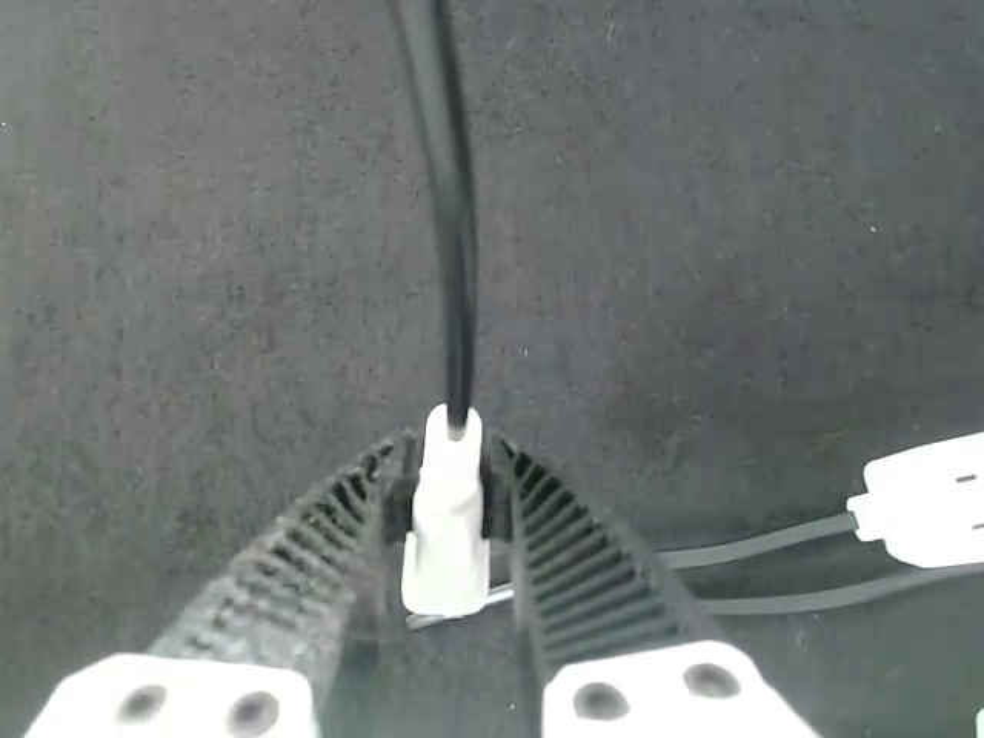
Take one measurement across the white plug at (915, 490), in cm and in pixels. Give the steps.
Physical size ≈ 3.1 cm
Opposite edges: (915, 448), (915, 565)
Size in the image = 565 − 448 = 117 px
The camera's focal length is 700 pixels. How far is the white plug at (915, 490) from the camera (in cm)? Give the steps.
Depth = focal length × physical size / size in the image = 700 × 3.1 / 117 = 18.5 cm
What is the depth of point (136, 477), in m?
0.218
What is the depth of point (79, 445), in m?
0.222
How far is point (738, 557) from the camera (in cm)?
19.3
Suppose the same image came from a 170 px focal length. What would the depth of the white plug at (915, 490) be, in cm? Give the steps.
Depth = focal length × physical size / size in the image = 170 × 3.1 / 117 = 4.5 cm
